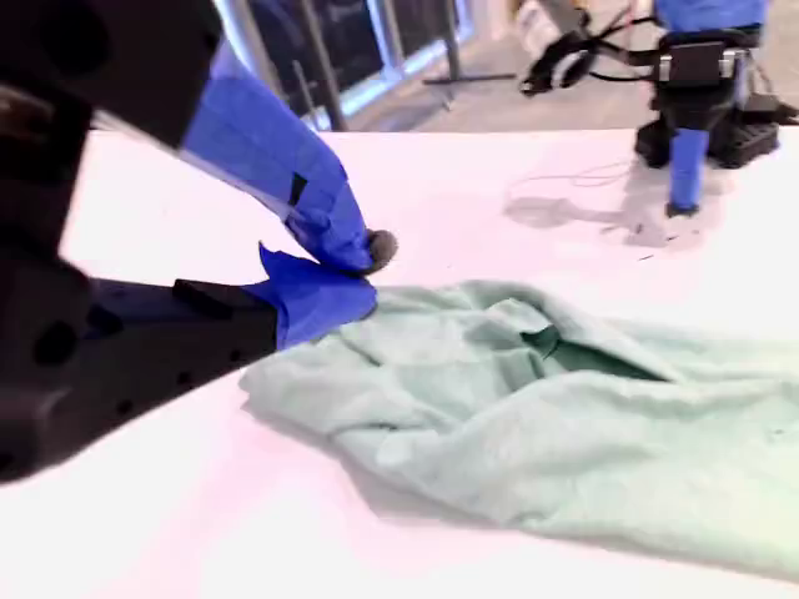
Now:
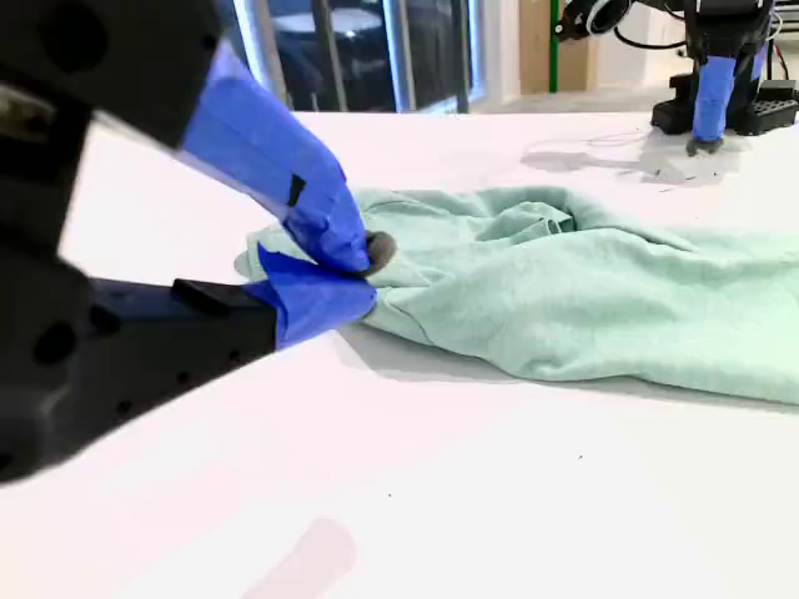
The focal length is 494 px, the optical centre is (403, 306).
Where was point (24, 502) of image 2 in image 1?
out of view
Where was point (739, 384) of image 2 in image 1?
[704, 547]
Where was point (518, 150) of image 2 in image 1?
[501, 190]
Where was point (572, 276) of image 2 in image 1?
[551, 429]
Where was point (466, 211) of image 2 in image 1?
[451, 305]
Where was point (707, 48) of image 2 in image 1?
[676, 119]
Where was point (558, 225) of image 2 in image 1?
[539, 336]
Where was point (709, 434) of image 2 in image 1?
out of view
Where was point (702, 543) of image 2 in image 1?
out of view
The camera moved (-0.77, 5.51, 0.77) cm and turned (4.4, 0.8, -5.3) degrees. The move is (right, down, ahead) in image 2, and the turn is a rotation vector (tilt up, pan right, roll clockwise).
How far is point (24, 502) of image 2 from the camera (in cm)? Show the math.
Match in image 1: out of view, so can't triangulate
Depth by eye: about 10.3 cm
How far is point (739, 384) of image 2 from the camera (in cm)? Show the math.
Match in image 1: (704, 547)
Lens distortion: small
With the camera's turn undone = (704, 547) rotated by (-4.4, -0.8, 5.3) degrees = (682, 622)
Disparity in y = 622 - 384 = 238 px
Pixels from centre = 622 - 306 = 316 px
Depth = (focal length * move down - pixels from centre * move ahead) / disparity = (494 * 5.51 - 316 * 0.77) / 238 = (2721.94 - 243.32) / 238 = 2478.62 / 238 = 10.4 cm
